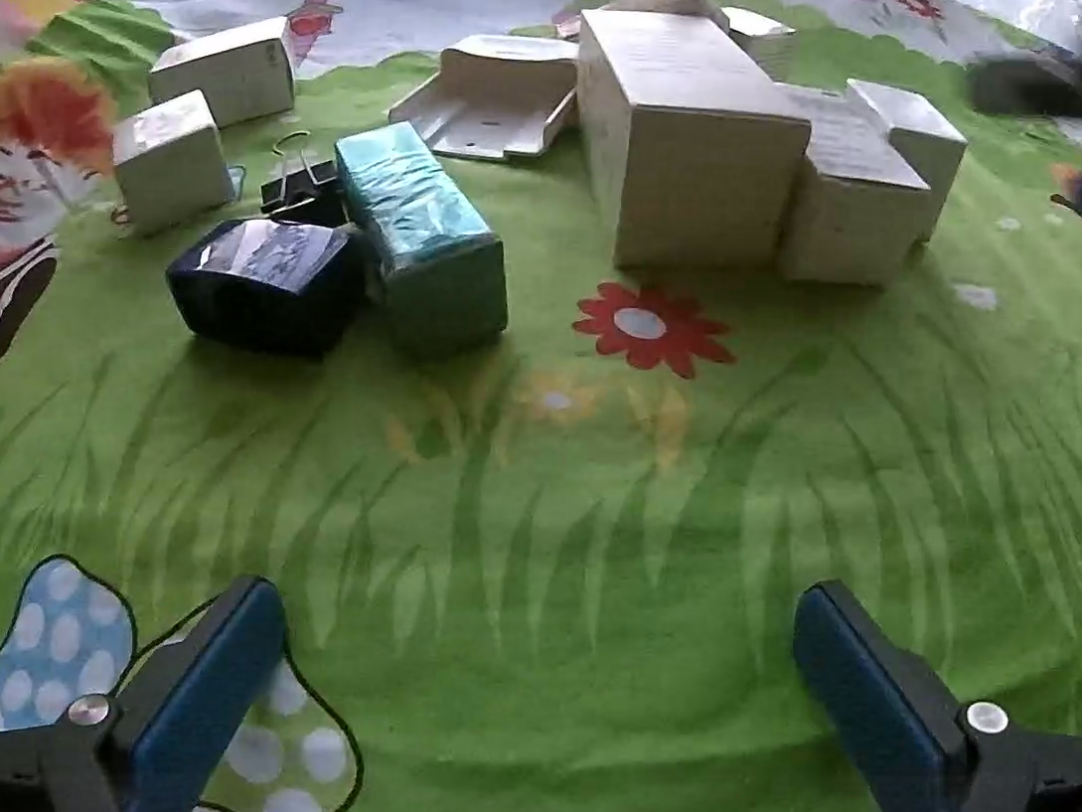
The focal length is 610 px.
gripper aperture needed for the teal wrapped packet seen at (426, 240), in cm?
2.8 centimeters
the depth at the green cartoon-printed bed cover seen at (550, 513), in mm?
127 millimeters
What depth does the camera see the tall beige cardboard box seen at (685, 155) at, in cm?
14.7 centimeters
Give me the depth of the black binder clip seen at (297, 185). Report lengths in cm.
17.2 centimeters
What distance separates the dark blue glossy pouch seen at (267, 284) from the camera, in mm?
137 millimeters
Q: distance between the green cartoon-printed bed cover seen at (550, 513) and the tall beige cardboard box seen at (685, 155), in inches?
3.8 inches
